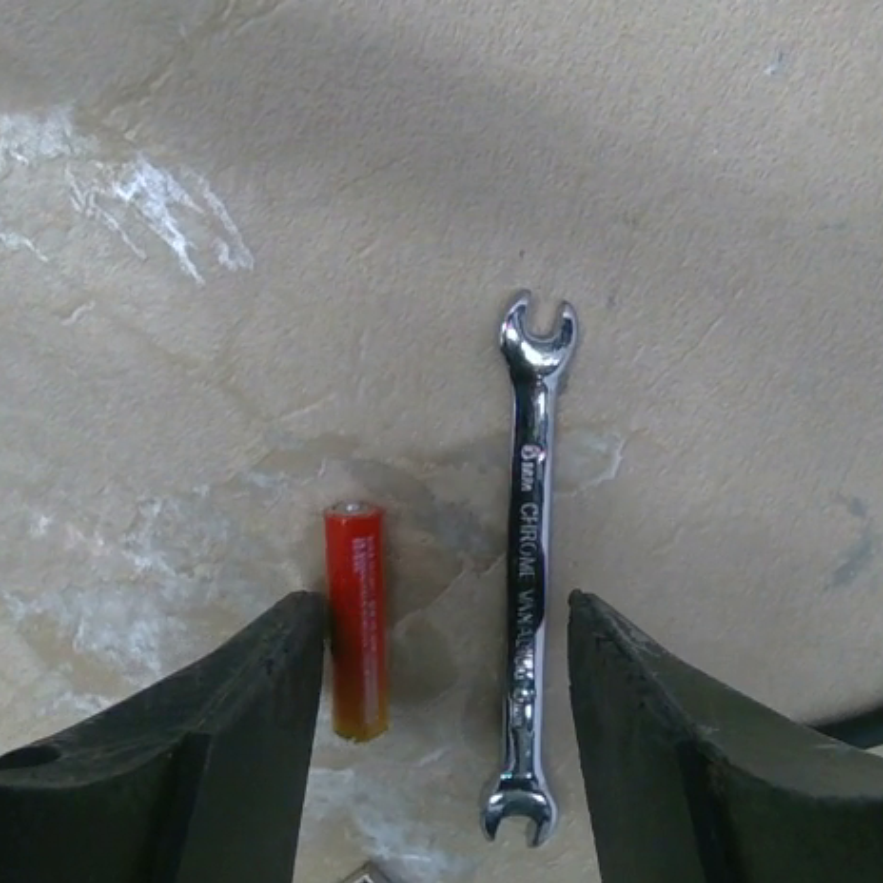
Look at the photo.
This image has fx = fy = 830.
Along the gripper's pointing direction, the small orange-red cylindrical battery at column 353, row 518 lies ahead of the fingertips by 1 cm.
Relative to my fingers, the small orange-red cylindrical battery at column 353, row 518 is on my left.
